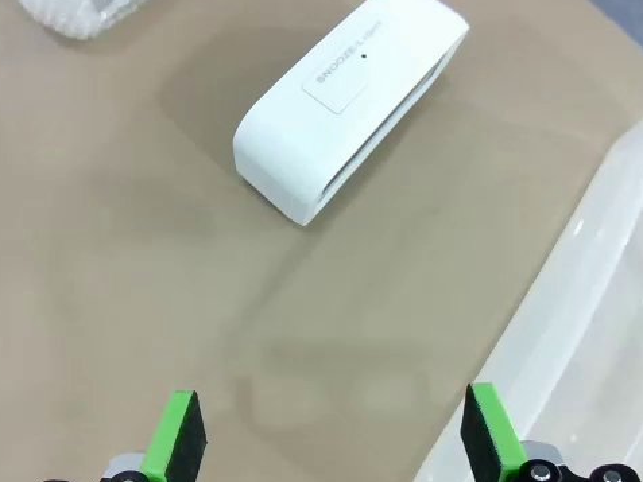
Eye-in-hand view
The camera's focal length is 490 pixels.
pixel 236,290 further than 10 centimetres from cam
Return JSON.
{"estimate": true}
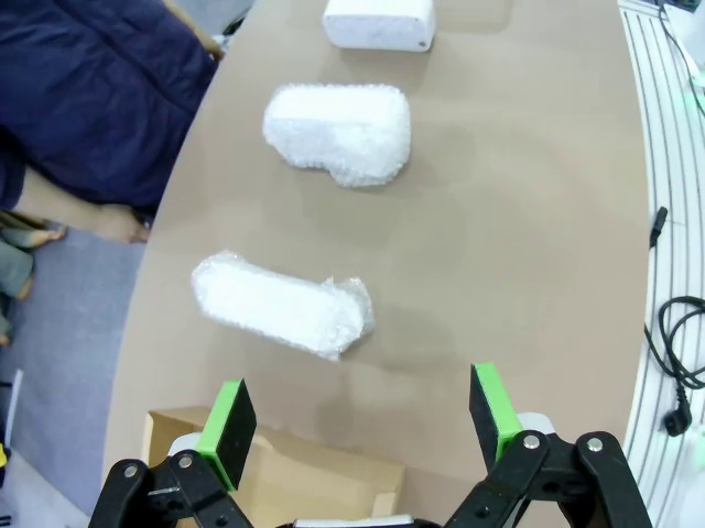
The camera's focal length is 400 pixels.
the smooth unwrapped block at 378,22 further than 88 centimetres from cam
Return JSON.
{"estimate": false}
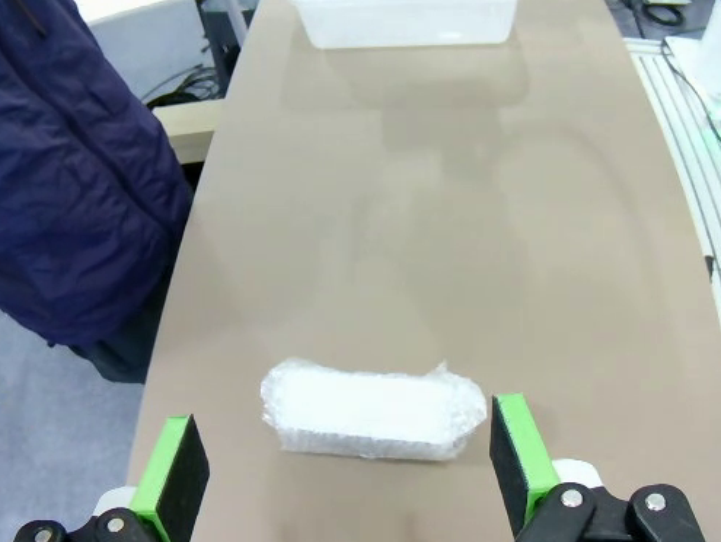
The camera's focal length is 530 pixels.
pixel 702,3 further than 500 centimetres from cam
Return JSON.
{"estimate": false}
